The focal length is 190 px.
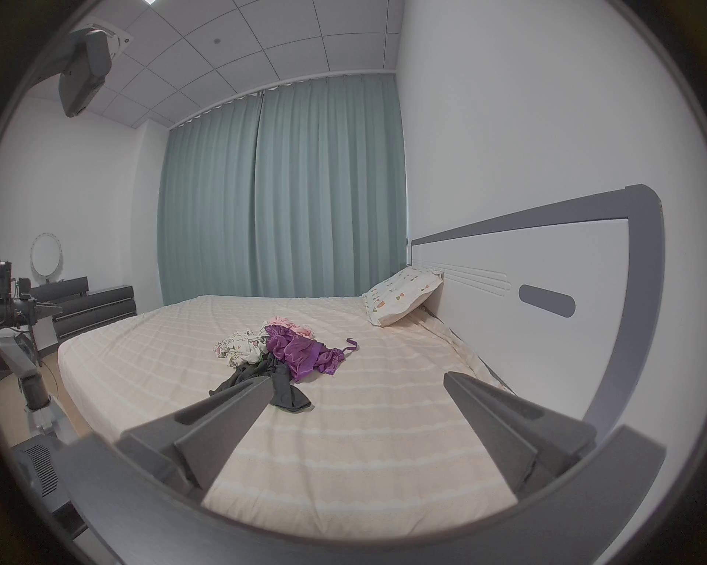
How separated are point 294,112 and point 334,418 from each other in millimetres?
2617

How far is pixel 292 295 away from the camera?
1.934 m

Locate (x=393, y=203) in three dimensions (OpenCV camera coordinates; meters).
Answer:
(0.393, -0.774, 1.757)

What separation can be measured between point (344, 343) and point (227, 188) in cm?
219.6

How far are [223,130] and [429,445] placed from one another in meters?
3.157

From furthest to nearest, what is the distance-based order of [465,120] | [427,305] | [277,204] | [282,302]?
[277,204] > [282,302] > [427,305] > [465,120]

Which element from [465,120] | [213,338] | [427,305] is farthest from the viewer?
[427,305]

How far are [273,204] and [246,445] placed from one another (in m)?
2.003

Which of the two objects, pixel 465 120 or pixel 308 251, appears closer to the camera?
pixel 465 120

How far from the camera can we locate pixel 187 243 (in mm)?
1941

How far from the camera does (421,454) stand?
0.263 metres

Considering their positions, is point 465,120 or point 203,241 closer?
point 465,120

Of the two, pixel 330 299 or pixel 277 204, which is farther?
pixel 277 204

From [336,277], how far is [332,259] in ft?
0.601

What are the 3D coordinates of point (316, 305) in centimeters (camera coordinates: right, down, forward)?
(-25.5, 15.9, 134.1)

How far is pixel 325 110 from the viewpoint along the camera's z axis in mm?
1617

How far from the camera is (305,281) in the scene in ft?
6.243

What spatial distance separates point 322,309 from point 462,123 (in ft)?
4.016

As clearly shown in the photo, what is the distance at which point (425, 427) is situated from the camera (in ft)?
1.068

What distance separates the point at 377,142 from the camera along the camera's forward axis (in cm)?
164.3

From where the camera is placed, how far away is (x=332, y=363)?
584mm

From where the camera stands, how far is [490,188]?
457 millimetres

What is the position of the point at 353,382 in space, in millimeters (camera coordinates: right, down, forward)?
(3, 279, 504)
